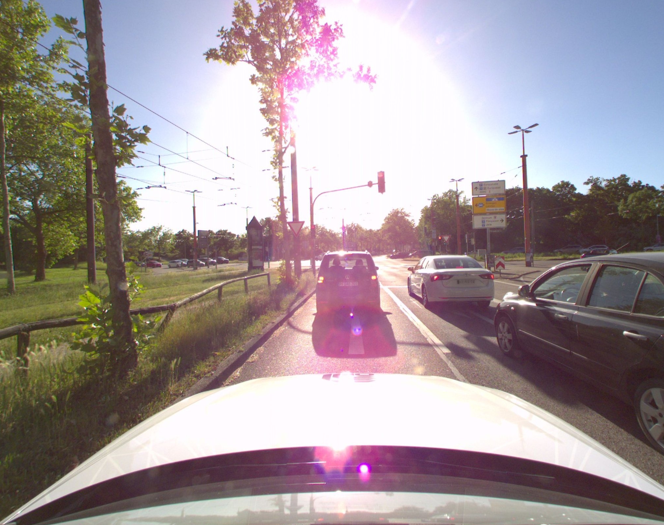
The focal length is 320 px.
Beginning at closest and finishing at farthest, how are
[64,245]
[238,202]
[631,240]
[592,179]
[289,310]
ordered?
[289,310] < [238,202] < [64,245] < [631,240] < [592,179]

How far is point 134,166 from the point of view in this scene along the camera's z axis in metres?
3.88

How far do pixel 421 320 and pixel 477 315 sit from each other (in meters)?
1.42

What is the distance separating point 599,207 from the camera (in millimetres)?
61711

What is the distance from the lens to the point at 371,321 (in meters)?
7.37

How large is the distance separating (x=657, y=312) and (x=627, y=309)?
0.22m

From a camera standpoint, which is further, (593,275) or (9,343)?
(9,343)

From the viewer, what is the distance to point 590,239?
5843cm

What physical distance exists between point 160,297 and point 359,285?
825cm

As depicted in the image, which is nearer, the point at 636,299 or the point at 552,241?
the point at 636,299

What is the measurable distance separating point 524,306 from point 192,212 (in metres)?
54.5

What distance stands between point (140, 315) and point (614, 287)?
5.16 m

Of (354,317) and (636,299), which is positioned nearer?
(636,299)

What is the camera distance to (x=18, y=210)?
27749 millimetres

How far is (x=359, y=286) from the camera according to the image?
809 centimetres

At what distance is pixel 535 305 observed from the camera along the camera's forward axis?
3.98 m

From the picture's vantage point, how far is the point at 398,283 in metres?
16.0

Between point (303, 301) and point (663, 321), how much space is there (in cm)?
838

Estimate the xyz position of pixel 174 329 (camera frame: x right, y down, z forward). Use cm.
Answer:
(-239, 100, 498)

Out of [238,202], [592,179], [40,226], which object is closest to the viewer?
[238,202]

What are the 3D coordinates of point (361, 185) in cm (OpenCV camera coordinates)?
(164, -417, 1736)

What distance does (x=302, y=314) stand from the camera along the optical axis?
326 inches

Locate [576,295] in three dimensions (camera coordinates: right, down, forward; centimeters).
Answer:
(263, 35, 334)
